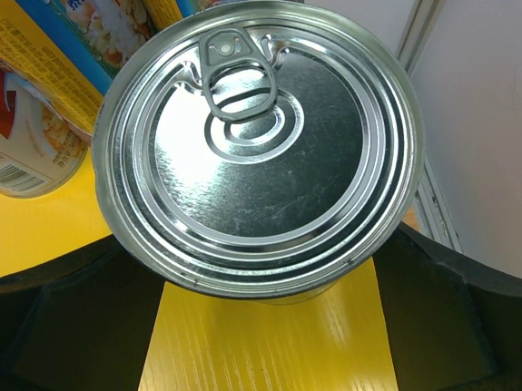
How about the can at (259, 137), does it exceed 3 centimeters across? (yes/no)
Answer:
Yes
